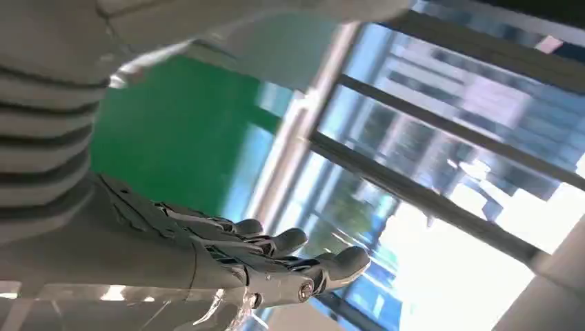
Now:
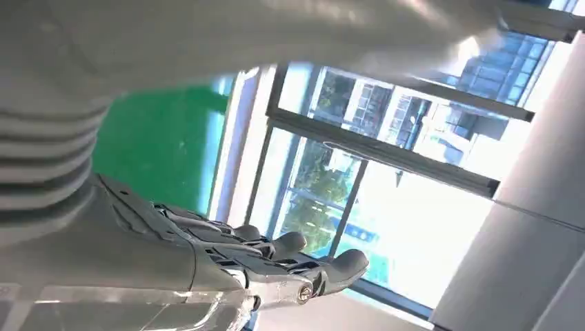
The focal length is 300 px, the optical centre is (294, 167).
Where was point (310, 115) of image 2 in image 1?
[347, 144]
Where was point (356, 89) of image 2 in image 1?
[399, 125]
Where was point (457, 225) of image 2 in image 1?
[486, 283]
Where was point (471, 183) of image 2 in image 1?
[509, 244]
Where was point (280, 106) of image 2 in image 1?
[319, 131]
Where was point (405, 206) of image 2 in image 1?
[431, 252]
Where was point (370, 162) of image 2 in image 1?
[400, 200]
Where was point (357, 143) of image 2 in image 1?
[389, 178]
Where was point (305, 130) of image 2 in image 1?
[339, 158]
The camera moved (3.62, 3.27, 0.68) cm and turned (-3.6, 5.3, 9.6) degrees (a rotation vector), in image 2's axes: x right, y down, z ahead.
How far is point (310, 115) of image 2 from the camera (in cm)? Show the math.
Match in image 1: (347, 144)
Lens distortion: small
Corrected for the turn = (347, 144) rotated by (3.6, -5.3, -9.6) degrees = (313, 119)
Shift in y = 119 - 115 = 4 px, too small to triangulate
Depth by eye ≈ 297.8 cm
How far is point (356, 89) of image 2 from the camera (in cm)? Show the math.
Match in image 1: (399, 125)
Lens distortion: small
Corrected for the turn = (399, 125) rotated by (3.6, -5.3, -9.6) degrees = (360, 93)
Shift in x = 360 - 356 = 4 px, too small to triangulate
Depth by eye ≈ 278.5 cm
